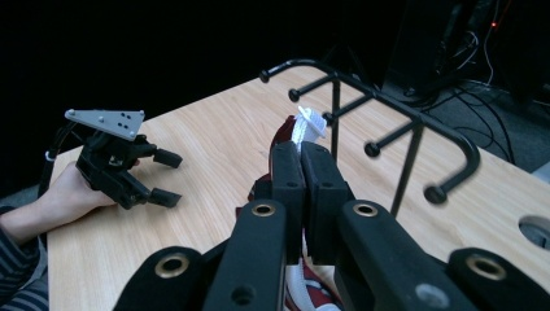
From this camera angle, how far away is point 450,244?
1.070ft

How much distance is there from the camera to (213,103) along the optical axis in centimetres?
58.8

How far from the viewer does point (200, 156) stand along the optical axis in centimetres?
47.4

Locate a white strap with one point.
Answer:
(309,122)

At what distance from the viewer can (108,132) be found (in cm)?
33.0

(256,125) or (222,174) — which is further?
(256,125)

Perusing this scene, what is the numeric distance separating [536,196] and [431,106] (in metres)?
1.378

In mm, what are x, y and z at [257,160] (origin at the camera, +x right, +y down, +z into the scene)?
(-27, 8, 456)

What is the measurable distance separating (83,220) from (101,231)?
39mm

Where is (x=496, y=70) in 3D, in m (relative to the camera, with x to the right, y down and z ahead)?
(1.255, -0.480, 1.583)

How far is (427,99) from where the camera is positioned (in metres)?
1.622

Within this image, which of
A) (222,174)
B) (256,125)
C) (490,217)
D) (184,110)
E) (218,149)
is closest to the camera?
(490,217)

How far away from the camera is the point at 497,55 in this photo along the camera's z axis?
5.158 feet

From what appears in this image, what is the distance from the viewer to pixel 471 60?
1587 millimetres

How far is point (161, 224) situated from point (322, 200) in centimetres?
35.4

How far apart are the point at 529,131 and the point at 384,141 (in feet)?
5.565

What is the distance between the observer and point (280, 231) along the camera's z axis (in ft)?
0.208

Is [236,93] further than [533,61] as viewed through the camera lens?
No
